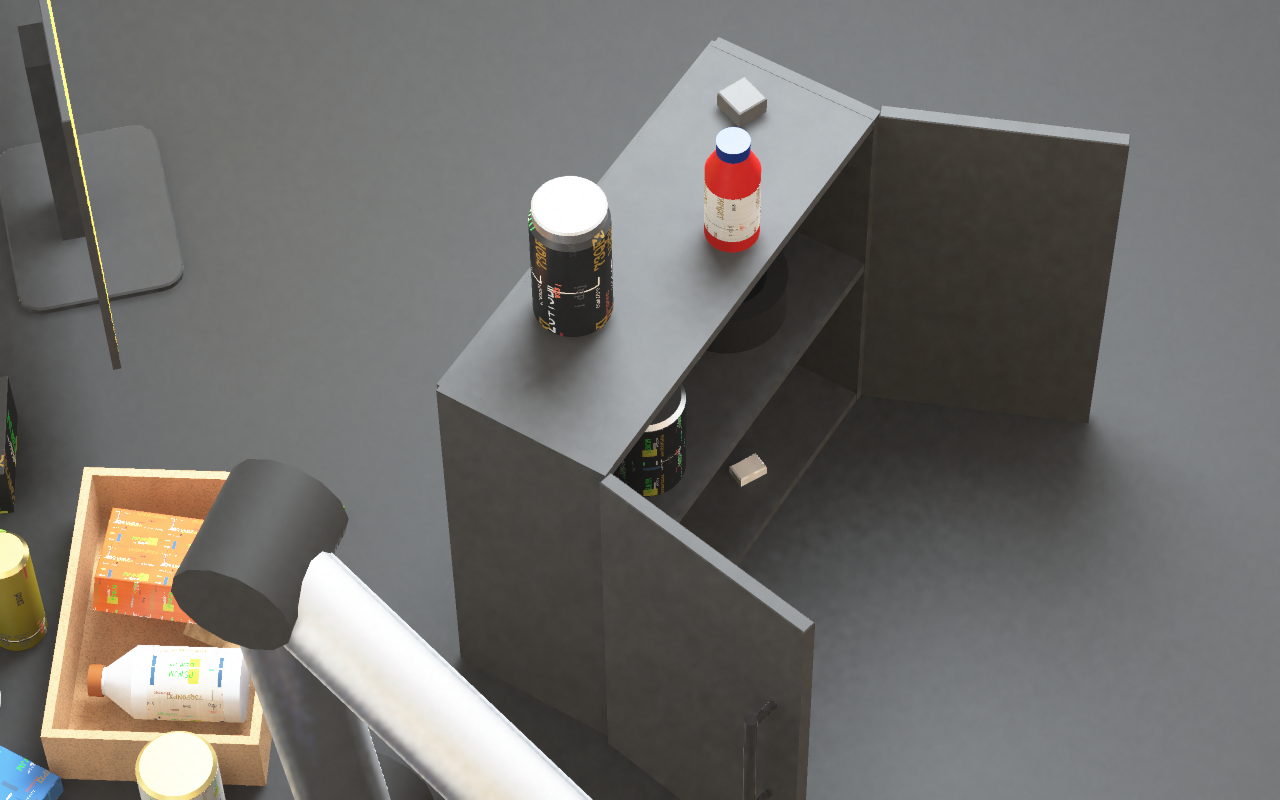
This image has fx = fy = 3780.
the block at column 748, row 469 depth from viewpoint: 3.68 metres
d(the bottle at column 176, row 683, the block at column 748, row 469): 0.60 metres
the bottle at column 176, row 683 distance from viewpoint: 3.50 metres
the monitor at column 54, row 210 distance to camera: 3.90 metres
